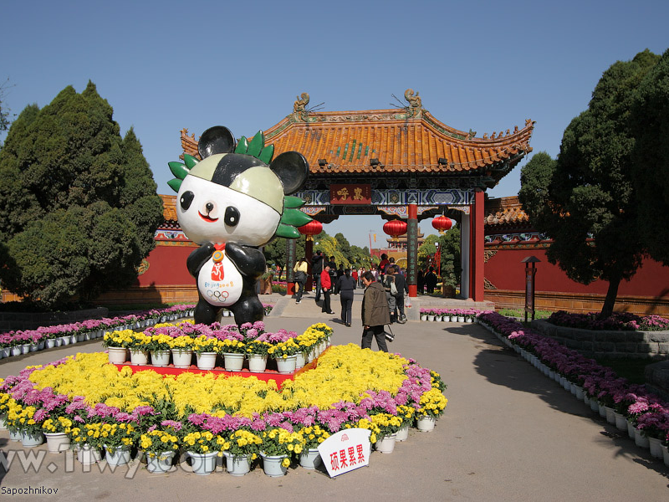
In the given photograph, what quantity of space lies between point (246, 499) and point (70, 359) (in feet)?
14.4

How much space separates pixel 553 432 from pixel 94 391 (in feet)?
14.9

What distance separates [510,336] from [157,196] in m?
9.36

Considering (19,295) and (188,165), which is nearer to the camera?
(188,165)

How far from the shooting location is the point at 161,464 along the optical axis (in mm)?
4353

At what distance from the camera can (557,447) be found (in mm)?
5169

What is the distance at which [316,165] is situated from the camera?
1776 cm

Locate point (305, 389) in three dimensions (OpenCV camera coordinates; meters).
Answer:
(-0.30, 1.45, 5.77)

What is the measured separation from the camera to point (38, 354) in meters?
9.73

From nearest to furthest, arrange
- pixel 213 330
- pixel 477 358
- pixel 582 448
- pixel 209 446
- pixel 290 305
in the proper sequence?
pixel 209 446 < pixel 582 448 < pixel 213 330 < pixel 477 358 < pixel 290 305

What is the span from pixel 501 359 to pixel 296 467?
246 inches

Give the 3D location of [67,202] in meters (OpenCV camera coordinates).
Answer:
(-5.82, -1.07, 11.93)

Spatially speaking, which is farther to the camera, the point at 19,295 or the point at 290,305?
the point at 290,305

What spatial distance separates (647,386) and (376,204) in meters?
12.4

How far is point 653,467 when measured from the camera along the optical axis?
15.4 ft

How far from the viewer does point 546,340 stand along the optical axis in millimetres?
9807

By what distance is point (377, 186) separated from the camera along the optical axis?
60.7 ft

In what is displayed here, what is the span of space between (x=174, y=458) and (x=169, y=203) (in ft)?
58.0

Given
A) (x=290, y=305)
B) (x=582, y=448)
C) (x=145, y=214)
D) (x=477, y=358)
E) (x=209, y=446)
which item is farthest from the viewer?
(x=290, y=305)

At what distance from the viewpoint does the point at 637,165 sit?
6809 millimetres

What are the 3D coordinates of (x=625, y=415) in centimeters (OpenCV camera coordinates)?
(298, 168, 570)

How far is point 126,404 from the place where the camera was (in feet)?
16.3

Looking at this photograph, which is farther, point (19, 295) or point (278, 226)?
point (19, 295)
